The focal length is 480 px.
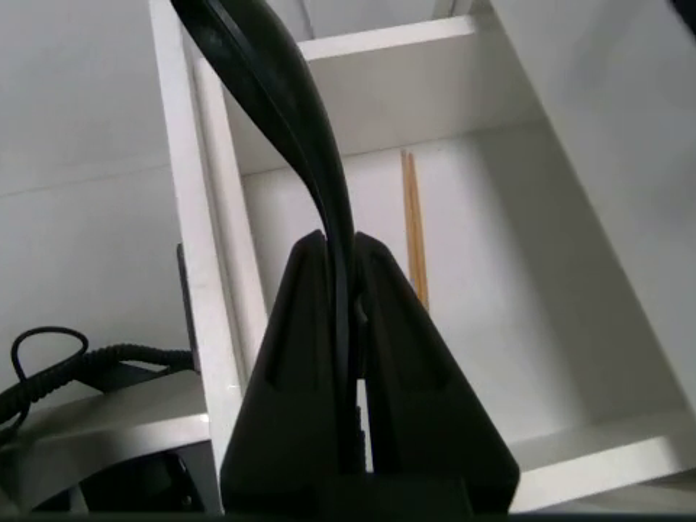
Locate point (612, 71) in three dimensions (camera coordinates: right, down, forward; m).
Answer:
(0.125, -0.090, 0.234)

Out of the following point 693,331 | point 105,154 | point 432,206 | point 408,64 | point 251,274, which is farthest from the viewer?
point 105,154

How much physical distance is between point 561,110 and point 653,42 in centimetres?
6.4

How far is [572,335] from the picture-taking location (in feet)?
1.352

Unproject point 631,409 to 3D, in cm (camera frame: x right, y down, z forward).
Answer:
(22.3, 11.8, 39.1)

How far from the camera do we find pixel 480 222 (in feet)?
1.463

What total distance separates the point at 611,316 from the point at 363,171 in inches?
9.89

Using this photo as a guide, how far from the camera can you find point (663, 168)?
21.8 cm

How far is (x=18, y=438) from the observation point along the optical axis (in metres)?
0.462

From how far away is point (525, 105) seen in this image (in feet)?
1.493

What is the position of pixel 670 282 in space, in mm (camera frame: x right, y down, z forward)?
(145, 10, 225)

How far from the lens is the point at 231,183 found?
30.3cm

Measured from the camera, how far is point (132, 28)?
3.078 ft

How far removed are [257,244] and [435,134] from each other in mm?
203

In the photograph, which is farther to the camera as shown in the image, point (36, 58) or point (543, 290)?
point (36, 58)

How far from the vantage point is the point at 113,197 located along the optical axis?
31.54 inches

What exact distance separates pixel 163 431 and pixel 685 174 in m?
0.489

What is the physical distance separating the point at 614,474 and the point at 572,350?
16.8 centimetres

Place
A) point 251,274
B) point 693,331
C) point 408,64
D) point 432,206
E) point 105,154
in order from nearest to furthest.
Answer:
point 693,331, point 251,274, point 408,64, point 432,206, point 105,154

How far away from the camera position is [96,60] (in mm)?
904

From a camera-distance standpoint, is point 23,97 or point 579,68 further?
point 23,97

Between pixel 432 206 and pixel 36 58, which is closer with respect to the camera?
pixel 432 206

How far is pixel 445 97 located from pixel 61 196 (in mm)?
713
